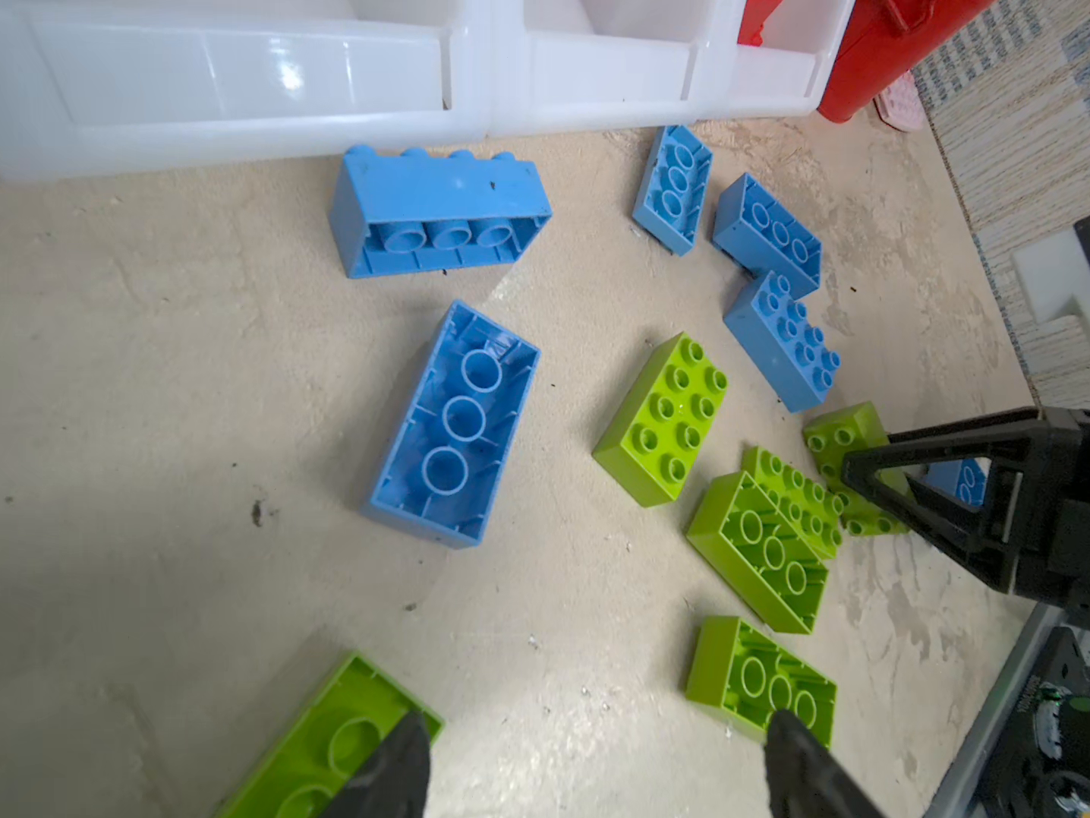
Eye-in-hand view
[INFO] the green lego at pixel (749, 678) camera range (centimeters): 20.0
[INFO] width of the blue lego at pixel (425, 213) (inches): 1.4
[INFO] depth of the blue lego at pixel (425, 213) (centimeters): 15.0
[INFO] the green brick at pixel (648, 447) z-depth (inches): 7.6
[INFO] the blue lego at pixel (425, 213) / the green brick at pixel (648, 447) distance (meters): 0.104
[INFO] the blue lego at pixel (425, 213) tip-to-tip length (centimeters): 6.7
